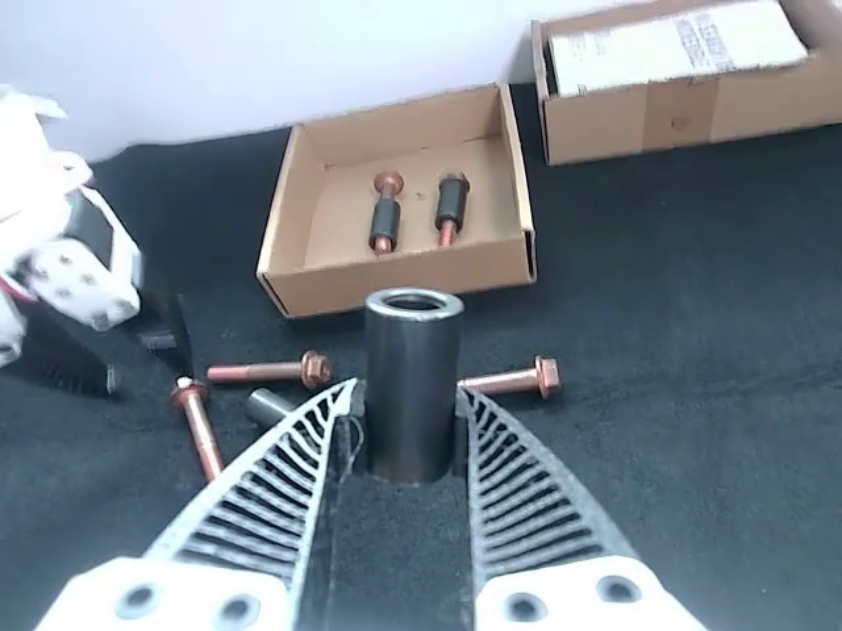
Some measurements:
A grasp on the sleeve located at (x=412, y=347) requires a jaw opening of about 1.8 centimetres.
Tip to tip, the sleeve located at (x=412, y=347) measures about 4.2 centimetres.
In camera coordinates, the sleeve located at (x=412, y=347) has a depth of 11.7 centimetres.
